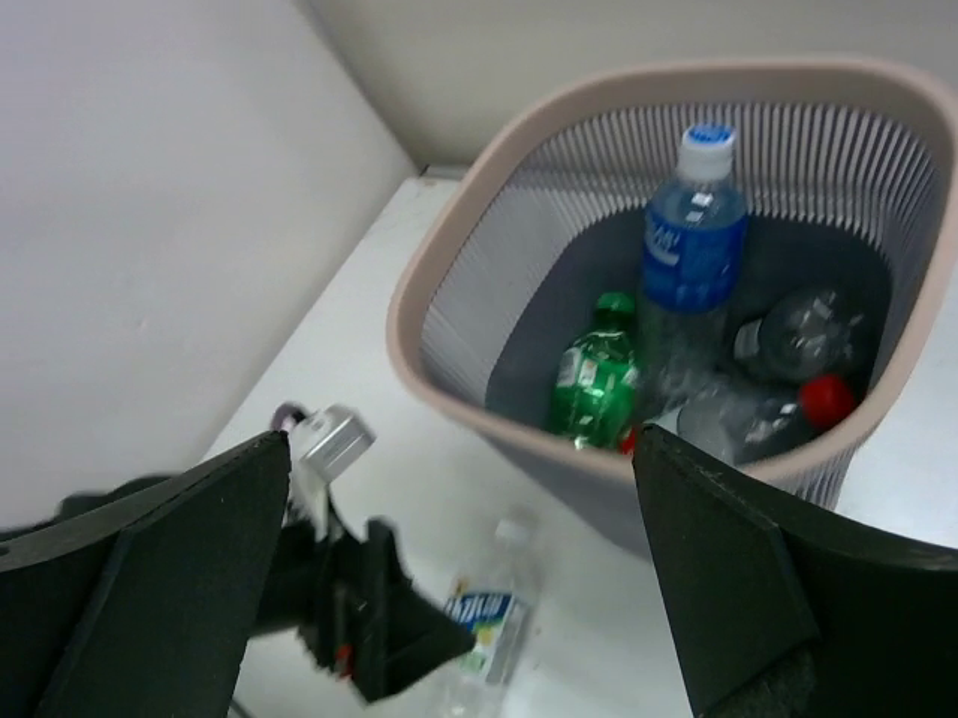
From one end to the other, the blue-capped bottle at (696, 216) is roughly 7.6 in.
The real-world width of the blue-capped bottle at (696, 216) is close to 2.7 in.
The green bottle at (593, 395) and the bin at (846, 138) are 8.8 in apart.
